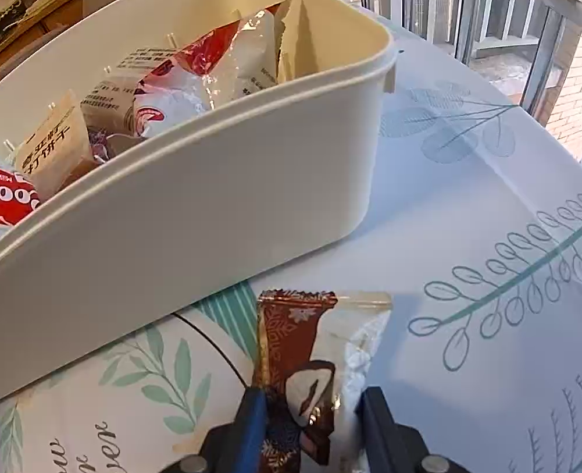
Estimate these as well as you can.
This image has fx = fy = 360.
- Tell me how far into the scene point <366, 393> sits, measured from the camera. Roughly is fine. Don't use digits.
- four inches
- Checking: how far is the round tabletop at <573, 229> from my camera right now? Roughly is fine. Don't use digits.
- six inches
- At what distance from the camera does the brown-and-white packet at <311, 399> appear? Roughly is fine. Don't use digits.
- four inches
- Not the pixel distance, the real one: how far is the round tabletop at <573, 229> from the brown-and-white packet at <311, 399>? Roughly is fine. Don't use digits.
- six inches
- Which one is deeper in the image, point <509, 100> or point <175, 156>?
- point <509, 100>
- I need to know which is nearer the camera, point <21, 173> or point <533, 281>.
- point <533, 281>
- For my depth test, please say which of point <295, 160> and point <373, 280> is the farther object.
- point <373, 280>
